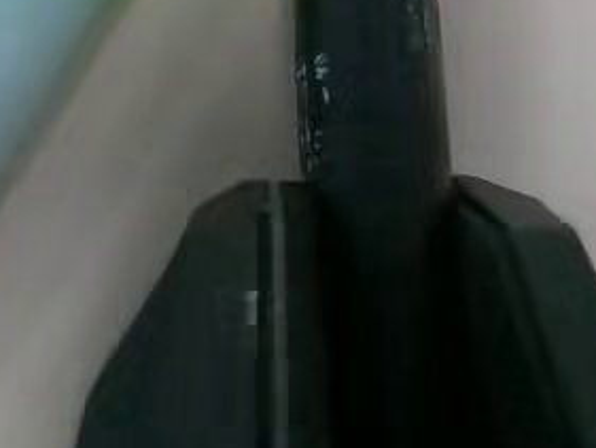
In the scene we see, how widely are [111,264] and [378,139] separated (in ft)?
0.112

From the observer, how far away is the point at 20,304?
3.68 inches

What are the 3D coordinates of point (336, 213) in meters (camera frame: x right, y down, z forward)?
(0.004, -0.001, 0.086)

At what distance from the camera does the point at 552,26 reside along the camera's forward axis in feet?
0.367

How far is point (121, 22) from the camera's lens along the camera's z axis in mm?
106

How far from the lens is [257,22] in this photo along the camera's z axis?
4.29 inches

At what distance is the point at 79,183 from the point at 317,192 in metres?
0.030

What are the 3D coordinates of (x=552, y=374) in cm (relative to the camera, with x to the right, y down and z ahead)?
(1.9, 1.1, 6.4)

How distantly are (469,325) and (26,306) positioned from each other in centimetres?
4.8

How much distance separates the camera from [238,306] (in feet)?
0.220

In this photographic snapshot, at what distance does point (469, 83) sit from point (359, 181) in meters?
0.031

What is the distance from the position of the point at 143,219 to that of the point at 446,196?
36 mm

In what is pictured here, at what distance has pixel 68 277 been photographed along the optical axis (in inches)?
3.76

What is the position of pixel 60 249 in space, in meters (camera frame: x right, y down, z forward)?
(-0.027, 0.003, 0.096)

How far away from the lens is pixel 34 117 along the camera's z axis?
0.313 feet

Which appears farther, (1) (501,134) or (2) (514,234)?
(1) (501,134)

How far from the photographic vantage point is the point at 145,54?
105mm

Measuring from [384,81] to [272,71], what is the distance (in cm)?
2.2

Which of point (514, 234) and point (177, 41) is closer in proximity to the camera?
point (514, 234)

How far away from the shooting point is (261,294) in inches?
2.70
